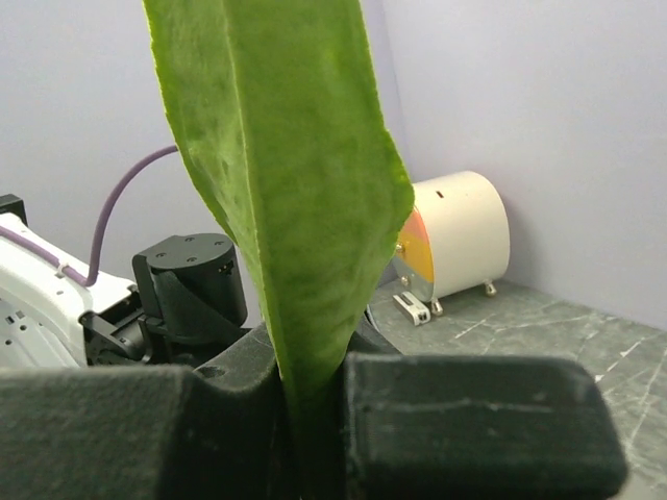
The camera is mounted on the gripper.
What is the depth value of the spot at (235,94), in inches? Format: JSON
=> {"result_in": 2.4}
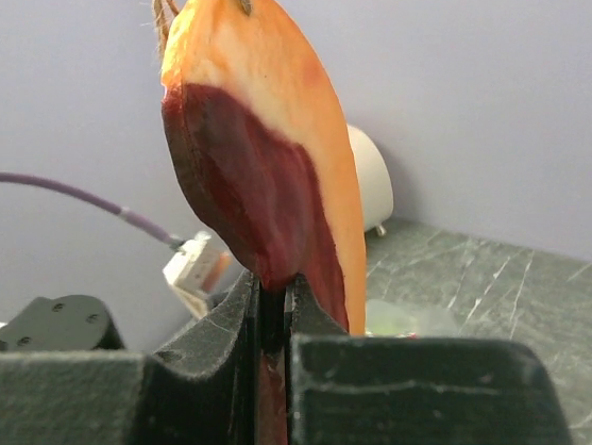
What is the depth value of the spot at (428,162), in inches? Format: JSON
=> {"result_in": 32.8}
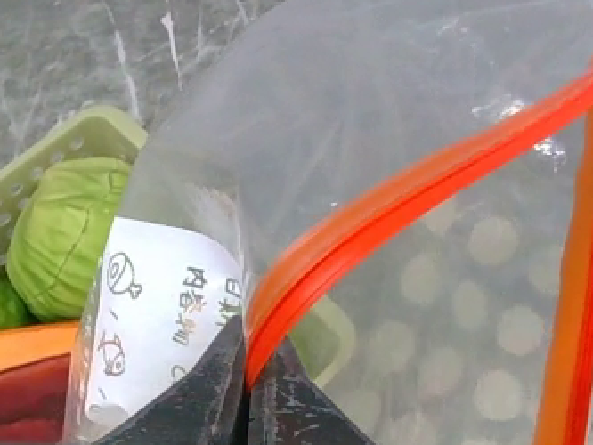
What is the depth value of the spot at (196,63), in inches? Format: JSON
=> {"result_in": 20.7}
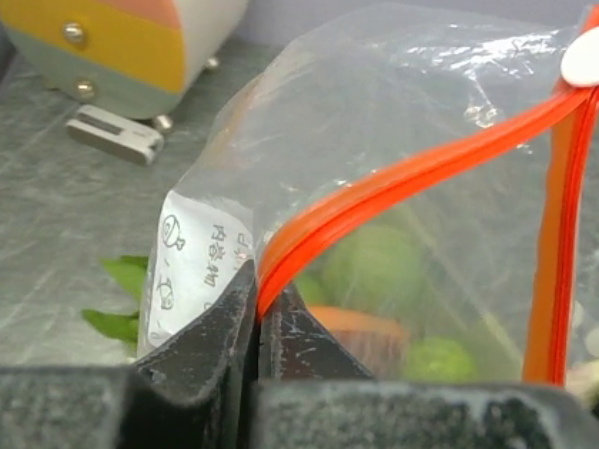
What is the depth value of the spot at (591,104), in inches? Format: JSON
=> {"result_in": 4.7}
